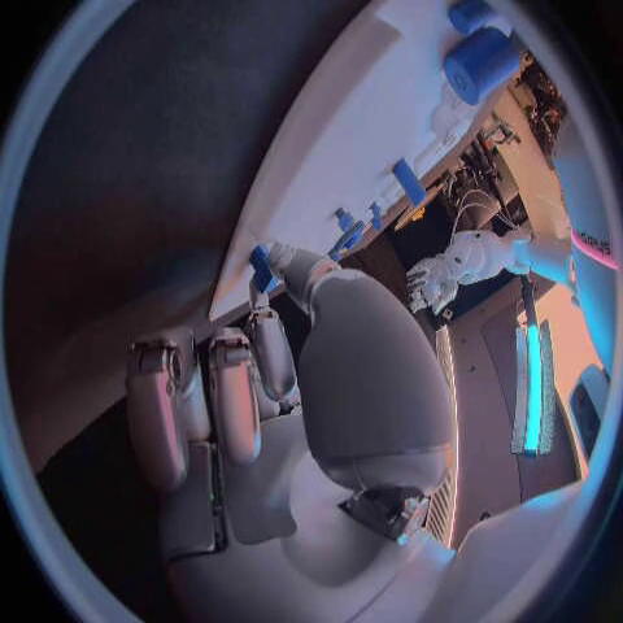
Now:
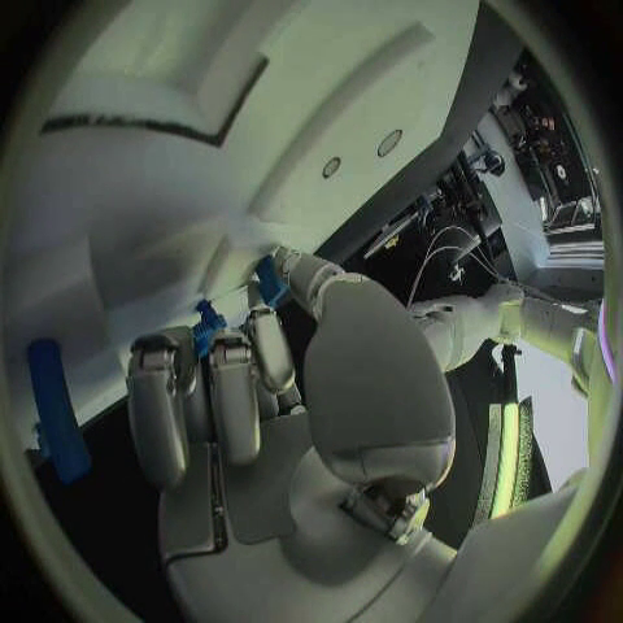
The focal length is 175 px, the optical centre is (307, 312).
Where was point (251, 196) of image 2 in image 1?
[419, 156]
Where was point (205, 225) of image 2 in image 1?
[410, 160]
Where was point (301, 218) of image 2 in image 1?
[418, 170]
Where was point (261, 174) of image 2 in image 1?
[425, 149]
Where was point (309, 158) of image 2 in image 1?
[435, 148]
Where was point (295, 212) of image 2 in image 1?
[420, 166]
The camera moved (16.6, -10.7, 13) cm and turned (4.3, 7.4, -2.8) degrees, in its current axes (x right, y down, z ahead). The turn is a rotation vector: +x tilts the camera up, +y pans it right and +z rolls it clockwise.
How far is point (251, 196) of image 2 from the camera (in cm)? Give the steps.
Match in image 1: (419, 156)
Lens distortion: too large to triangulate
Estimated depth ≈ 7.6 cm
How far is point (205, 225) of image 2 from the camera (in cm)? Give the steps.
Match in image 1: (410, 160)
Lens distortion: too large to triangulate
Estimated depth ≈ 7.0 cm
